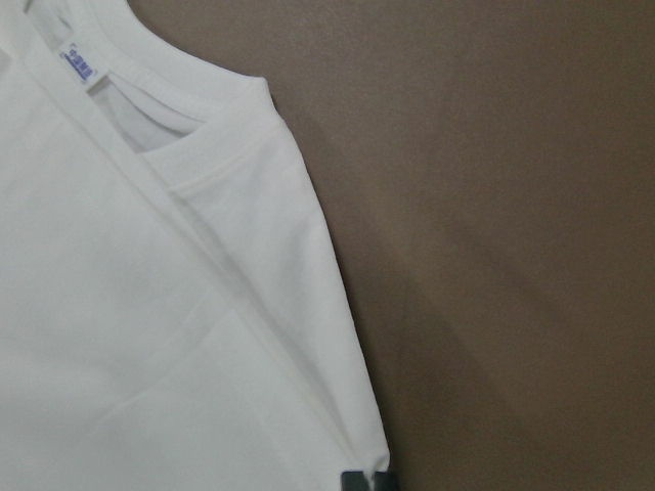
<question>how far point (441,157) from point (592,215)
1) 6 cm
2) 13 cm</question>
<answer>1</answer>
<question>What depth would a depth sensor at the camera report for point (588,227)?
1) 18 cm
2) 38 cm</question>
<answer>1</answer>
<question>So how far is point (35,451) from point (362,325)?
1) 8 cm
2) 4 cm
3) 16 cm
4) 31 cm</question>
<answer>3</answer>
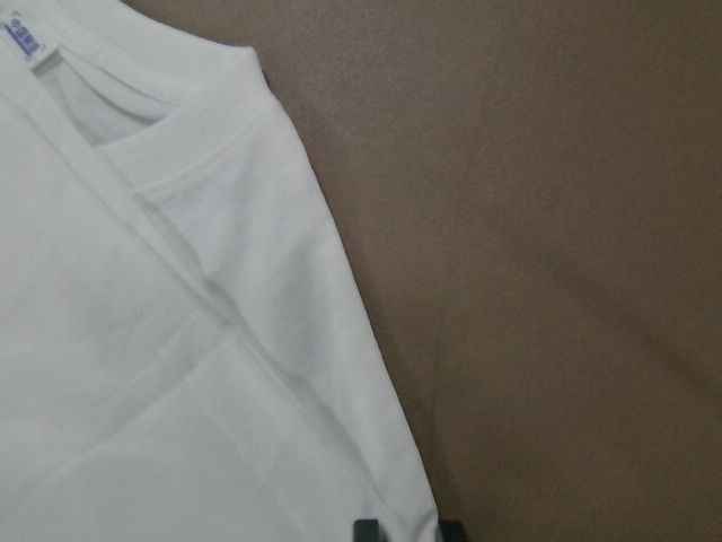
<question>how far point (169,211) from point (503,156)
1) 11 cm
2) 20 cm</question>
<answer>1</answer>
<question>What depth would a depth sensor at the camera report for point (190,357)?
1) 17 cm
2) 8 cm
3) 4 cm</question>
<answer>1</answer>
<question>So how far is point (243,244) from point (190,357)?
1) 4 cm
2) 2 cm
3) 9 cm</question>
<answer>1</answer>
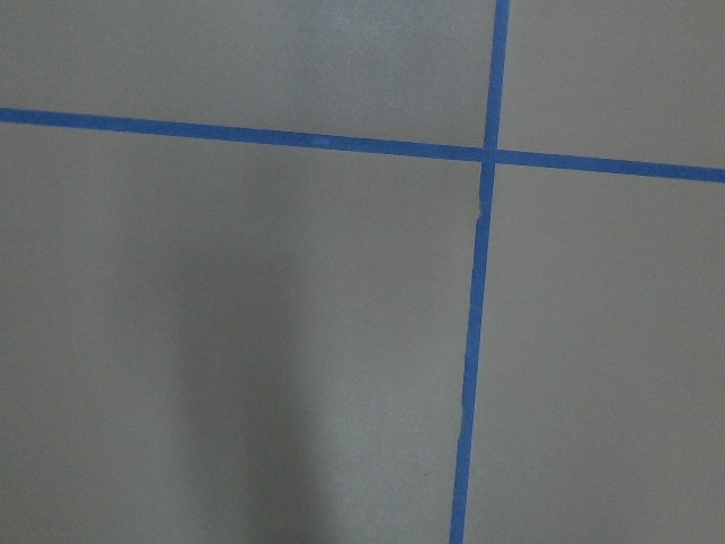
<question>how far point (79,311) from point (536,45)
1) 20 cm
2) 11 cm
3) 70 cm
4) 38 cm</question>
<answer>4</answer>
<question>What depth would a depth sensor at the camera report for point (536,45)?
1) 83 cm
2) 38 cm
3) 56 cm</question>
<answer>2</answer>
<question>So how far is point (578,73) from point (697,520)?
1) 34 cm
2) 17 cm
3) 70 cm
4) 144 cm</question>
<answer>1</answer>
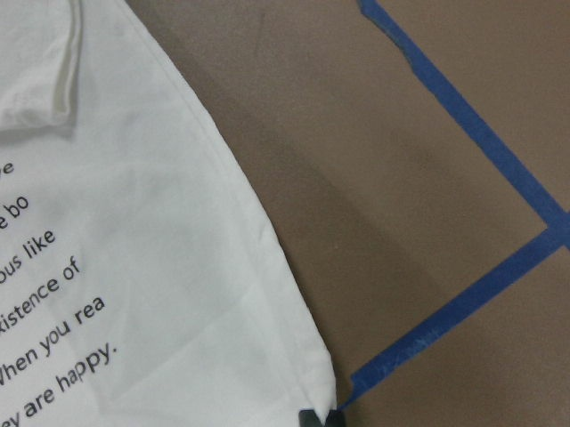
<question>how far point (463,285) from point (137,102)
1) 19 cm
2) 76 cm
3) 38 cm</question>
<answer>1</answer>
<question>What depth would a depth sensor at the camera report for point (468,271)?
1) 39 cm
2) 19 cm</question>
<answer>2</answer>
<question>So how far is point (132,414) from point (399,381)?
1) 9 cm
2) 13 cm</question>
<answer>2</answer>
